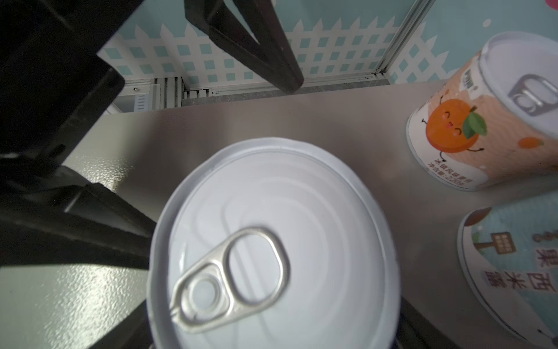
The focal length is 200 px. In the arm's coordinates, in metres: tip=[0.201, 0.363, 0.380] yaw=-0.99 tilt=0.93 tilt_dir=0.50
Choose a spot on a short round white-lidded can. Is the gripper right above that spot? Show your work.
Short round white-lidded can: pixel (274, 269)
Going straight down, the gripper lands at: (272, 278)
Error right in the picture ≈ -0.004 m
Error up in the picture ≈ 0.003 m
Picture right, in the arm's axes = (cos(yaw), sin(yaw)) = (cos(-0.99), sin(-0.99)) = (0.549, -0.836)
Picture up, in the arm's axes = (-sin(yaw), cos(yaw)) = (0.836, 0.549)
Move = error right × picture right + error up × picture up = -0.004 × (0.549, -0.836) + 0.003 × (0.836, 0.549) = (0.000, 0.005) m
New position = tip + move = (0.201, 0.363) + (0.000, 0.005) = (0.201, 0.368) m
Distance to move = √(0.000² + 0.005²) = 0.005 m
Lined up (within 0.02 m)? 0.005 < 0.02, so yes
